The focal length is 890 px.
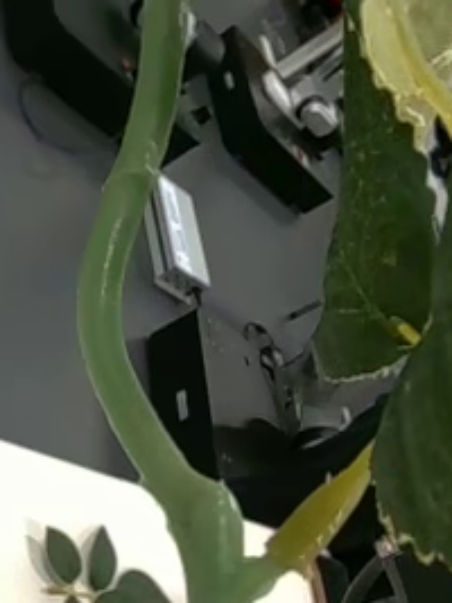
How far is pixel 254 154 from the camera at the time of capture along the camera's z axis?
381.1 cm

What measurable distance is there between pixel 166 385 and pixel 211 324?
230 mm

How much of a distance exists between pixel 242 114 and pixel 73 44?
128.1cm

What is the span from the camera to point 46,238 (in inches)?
90.14

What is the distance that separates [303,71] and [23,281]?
289.4 cm

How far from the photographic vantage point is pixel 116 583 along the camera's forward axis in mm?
671

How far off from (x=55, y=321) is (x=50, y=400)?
0.780ft

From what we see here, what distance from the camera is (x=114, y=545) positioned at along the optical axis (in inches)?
27.52

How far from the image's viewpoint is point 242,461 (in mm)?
2229

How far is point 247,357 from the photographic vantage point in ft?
8.420

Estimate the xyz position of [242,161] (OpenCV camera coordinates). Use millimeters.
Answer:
(67, -571, 3826)

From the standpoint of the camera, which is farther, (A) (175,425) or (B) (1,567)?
(A) (175,425)

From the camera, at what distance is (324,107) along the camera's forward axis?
413.5cm

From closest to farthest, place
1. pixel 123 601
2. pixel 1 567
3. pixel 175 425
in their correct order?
pixel 1 567 → pixel 123 601 → pixel 175 425

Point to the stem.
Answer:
(105,296)

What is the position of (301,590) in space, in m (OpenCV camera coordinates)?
(0.083, 0.315, 0.936)

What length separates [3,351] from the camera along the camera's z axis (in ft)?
6.282
